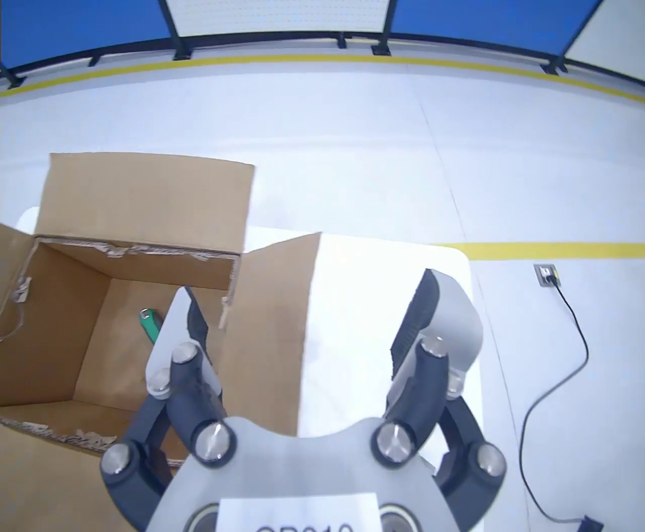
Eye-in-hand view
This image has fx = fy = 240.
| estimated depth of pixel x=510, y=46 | 170.3 centimeters |
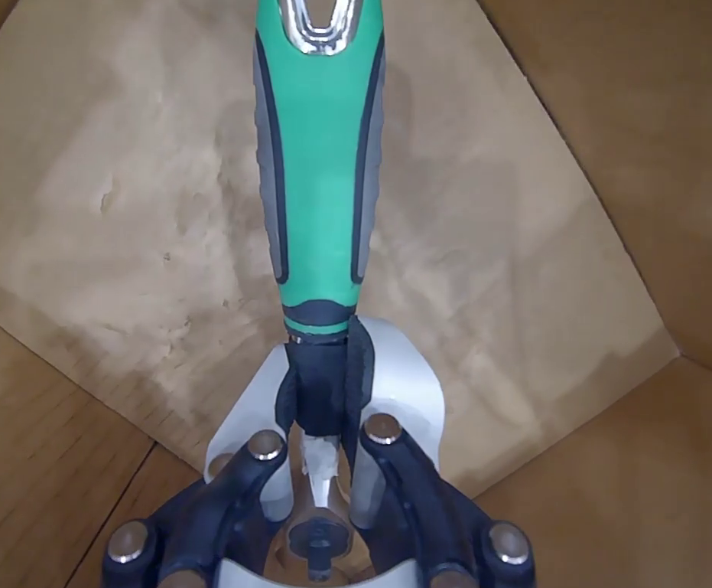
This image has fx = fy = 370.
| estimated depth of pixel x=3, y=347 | 13.6 centimeters |
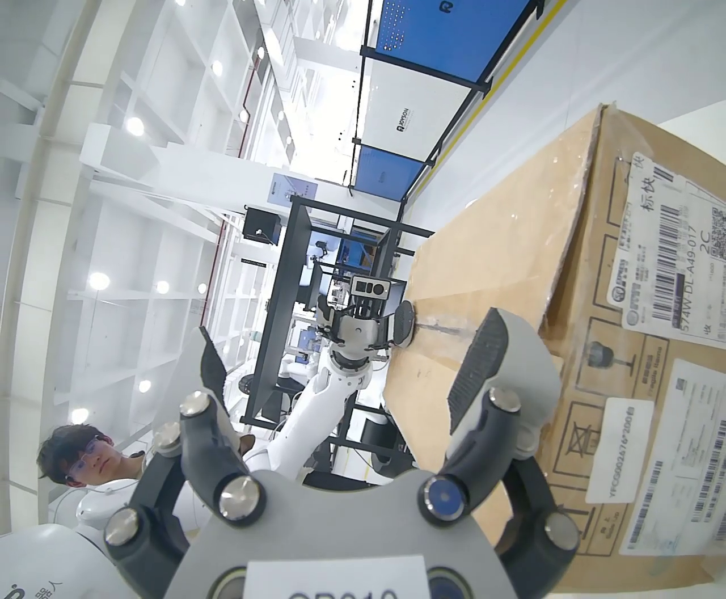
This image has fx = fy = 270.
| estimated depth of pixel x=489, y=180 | 191.7 centimeters |
